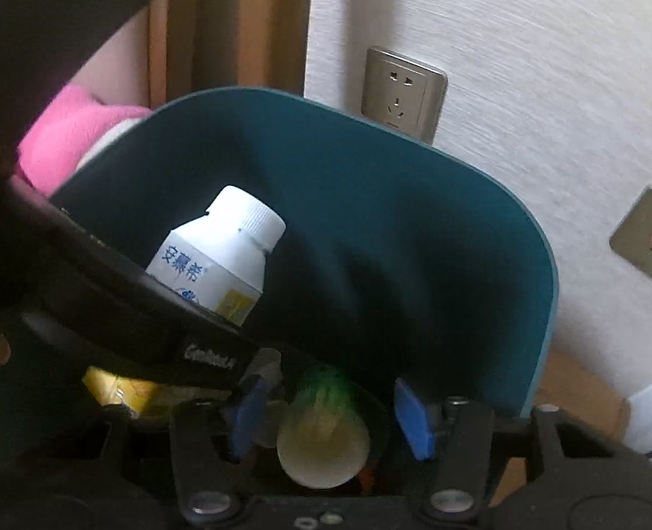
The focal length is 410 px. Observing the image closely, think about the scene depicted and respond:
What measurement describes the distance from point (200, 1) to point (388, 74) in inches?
8.19

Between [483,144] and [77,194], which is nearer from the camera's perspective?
[77,194]

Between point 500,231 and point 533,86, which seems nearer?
point 500,231

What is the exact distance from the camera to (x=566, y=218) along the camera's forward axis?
0.351m

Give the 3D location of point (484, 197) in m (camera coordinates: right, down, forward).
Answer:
(0.080, -0.035, 0.194)

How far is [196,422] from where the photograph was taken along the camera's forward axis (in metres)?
0.081

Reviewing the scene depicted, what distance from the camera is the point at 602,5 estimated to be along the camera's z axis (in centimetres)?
20.7

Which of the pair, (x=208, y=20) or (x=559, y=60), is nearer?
(x=559, y=60)

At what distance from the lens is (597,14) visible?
21.5 centimetres

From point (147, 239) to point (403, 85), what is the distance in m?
0.281

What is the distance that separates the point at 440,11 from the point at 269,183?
0.711 ft

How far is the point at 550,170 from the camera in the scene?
332 millimetres

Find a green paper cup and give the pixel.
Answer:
[323, 433]

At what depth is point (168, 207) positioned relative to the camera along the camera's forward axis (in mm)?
221

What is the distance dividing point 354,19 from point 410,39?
60 mm

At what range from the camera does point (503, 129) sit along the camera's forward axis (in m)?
0.338

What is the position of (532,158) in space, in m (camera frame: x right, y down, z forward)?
(0.190, -0.101, 0.338)

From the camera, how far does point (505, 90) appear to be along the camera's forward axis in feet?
1.022
